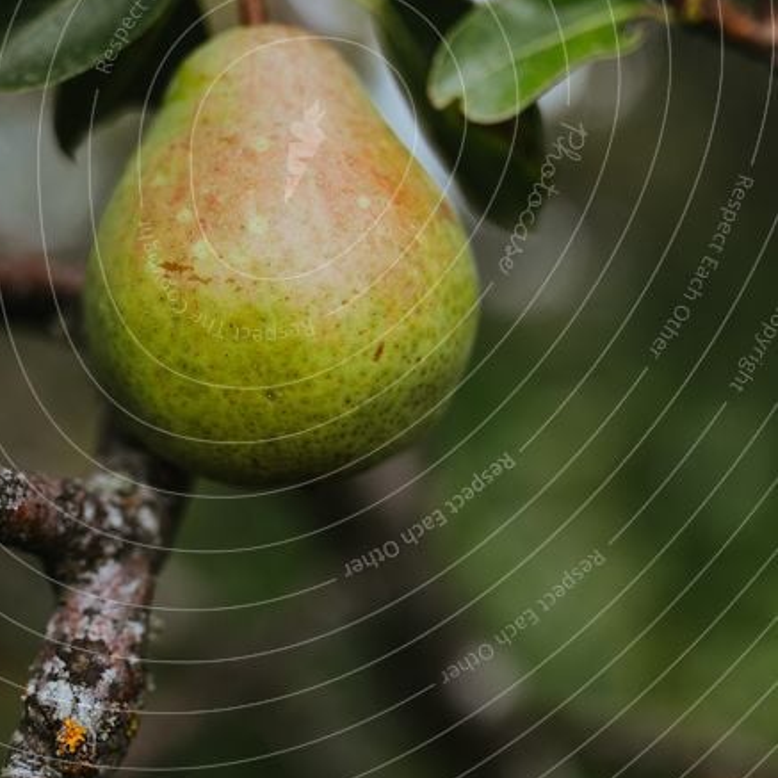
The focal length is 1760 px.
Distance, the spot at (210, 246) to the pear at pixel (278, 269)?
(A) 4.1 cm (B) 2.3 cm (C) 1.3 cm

(C)

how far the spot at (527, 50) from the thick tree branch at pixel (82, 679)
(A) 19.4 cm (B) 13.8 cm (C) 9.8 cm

(B)

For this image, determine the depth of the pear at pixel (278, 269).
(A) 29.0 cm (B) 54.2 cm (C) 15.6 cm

(A)

